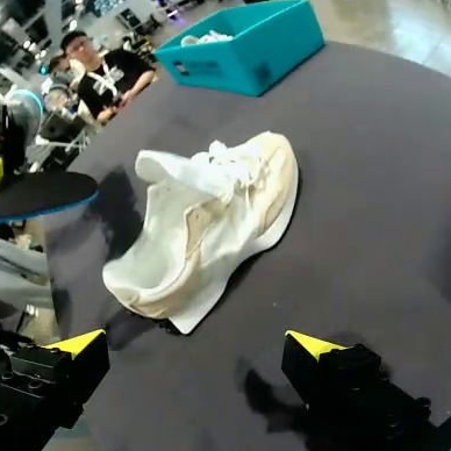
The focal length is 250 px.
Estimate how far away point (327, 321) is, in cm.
21.8
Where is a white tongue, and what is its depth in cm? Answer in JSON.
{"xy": [192, 170], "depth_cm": 20.3}
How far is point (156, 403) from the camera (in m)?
0.27
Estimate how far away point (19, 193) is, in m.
0.18
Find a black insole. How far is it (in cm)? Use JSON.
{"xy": [31, 195], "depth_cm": 18.3}
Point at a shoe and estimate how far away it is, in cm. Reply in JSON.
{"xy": [220, 205], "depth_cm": 22.9}
